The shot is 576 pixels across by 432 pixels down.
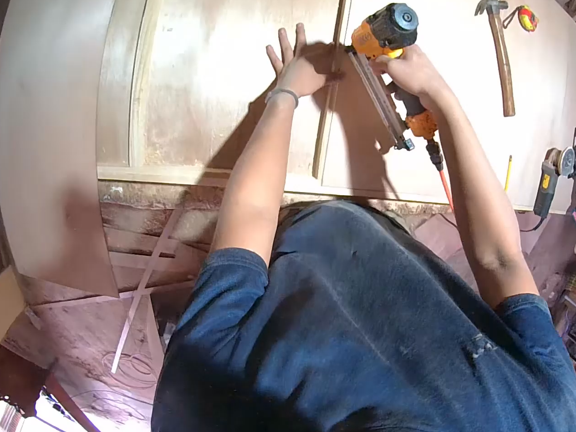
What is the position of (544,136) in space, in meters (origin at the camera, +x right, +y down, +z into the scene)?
(0.840, -0.257, 0.603)

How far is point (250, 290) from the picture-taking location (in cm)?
27.4

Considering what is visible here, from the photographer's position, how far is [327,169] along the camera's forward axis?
1.917ft

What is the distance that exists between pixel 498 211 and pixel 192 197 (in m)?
0.633

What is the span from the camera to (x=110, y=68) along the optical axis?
0.459m

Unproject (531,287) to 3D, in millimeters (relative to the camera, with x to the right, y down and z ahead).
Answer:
(286, 92, 231)

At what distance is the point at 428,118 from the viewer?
36.2 centimetres

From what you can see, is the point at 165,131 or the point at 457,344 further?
the point at 165,131

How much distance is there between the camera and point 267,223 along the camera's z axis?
0.352m

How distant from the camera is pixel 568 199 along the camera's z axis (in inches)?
27.99

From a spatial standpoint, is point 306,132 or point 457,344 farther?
point 306,132

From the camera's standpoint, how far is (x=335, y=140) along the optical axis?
556mm

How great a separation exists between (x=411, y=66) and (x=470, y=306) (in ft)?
1.041

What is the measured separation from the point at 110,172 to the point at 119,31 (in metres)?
0.319

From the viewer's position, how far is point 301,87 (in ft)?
1.510

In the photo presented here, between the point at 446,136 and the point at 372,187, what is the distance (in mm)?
293

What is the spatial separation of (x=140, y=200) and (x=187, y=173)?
0.203 m

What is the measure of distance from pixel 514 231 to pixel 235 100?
1.789 feet

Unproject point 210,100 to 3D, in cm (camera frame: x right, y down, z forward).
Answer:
(-16.5, -23.4, 52.9)

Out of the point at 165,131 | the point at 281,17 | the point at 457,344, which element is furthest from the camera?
the point at 165,131

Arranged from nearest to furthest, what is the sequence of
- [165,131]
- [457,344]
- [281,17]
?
[457,344] < [281,17] < [165,131]

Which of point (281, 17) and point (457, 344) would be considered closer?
point (457, 344)

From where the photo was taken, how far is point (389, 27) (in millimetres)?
271
